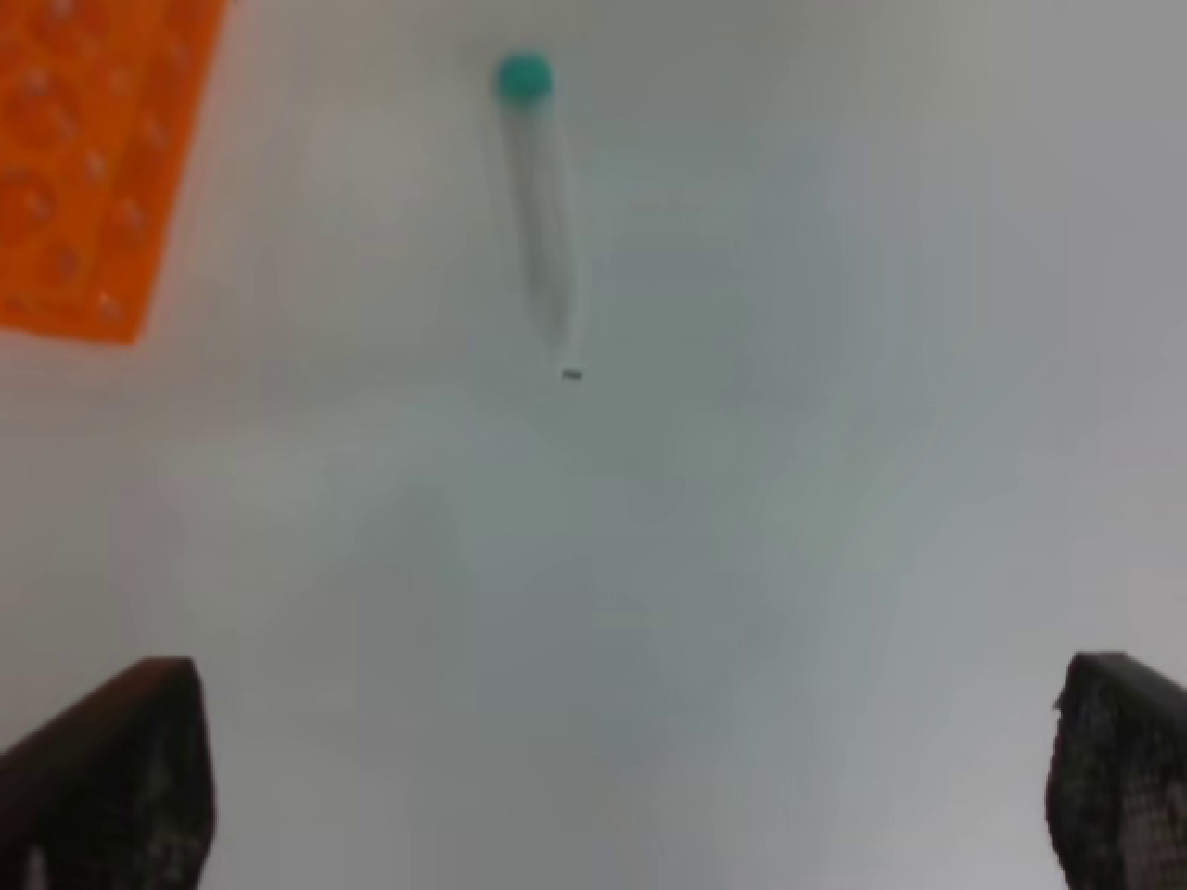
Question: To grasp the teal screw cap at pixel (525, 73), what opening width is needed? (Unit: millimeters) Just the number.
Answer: 22

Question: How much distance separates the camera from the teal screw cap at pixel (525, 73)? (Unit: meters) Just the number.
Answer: 0.45

